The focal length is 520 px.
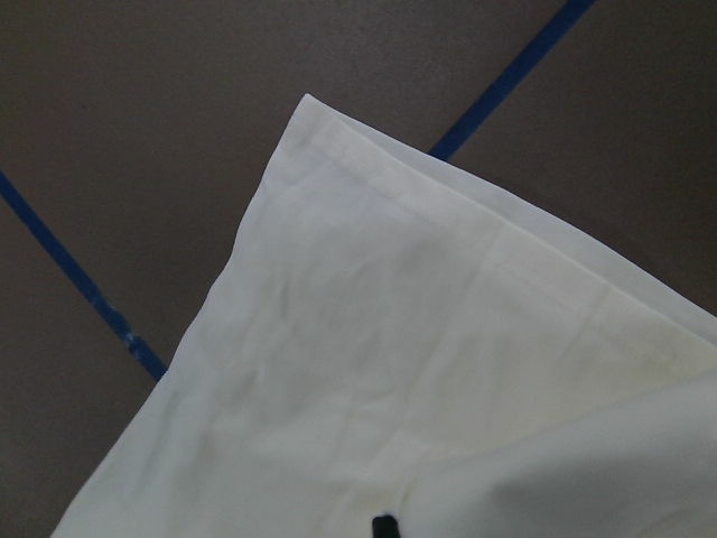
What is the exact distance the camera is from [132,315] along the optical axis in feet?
0.96

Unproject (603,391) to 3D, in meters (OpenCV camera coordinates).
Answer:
(0.107, 0.055, 0.228)

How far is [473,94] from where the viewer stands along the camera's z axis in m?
0.26

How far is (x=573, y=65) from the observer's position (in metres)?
0.25

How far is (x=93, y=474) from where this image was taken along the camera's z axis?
0.930 ft

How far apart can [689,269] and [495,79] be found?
0.12 m

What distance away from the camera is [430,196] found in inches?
9.64

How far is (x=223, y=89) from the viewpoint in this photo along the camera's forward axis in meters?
0.29

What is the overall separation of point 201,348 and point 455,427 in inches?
5.28

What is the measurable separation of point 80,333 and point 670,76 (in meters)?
0.34

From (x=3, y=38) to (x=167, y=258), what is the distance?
19.8 centimetres

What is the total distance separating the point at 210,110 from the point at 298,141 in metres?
0.06

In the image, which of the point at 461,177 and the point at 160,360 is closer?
the point at 461,177

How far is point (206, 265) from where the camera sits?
28.3cm

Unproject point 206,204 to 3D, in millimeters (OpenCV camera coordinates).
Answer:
(-85, -35, 287)

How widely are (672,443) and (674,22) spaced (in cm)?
18.6

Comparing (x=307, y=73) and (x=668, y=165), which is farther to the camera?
(x=307, y=73)

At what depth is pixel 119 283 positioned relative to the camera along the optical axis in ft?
0.98

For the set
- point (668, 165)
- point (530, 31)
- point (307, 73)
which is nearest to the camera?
point (668, 165)

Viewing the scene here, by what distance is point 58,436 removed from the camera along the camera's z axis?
299 mm

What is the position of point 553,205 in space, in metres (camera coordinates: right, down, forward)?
(0.091, -0.029, 0.243)

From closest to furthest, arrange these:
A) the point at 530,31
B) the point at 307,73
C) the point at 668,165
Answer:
the point at 668,165 < the point at 530,31 < the point at 307,73

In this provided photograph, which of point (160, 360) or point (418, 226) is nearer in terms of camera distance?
point (418, 226)
